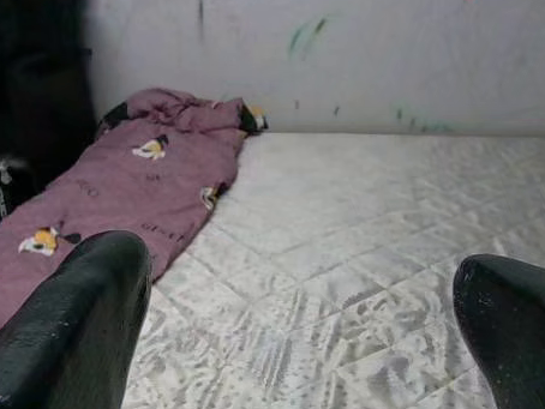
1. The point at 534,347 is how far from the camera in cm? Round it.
7 cm
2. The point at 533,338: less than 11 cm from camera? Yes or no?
yes
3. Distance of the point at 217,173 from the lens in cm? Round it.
113 cm
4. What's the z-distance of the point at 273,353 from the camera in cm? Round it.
64 cm
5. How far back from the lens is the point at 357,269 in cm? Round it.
81 cm
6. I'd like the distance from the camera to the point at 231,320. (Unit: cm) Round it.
70 cm
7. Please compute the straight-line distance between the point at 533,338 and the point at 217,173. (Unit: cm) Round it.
108 cm
